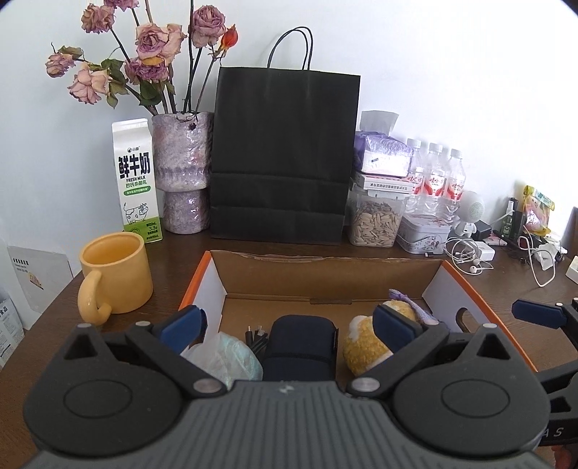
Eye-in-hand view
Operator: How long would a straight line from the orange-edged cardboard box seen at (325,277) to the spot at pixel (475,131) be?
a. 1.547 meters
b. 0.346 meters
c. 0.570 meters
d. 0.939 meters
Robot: c.
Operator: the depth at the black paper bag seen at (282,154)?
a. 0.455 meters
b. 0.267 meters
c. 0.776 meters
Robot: a.
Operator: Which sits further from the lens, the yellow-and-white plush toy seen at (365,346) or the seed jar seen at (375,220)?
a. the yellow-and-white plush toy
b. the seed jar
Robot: b.
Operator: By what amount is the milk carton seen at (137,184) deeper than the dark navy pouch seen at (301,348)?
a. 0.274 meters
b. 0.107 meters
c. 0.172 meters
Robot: c.
